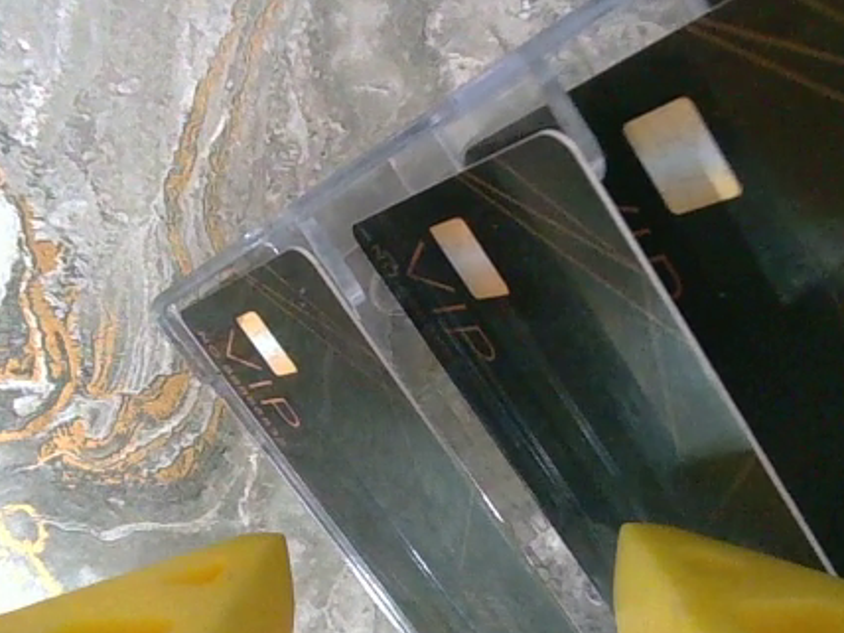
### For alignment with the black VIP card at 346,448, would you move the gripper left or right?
Left

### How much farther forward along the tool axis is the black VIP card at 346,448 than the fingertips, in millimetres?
About 21mm

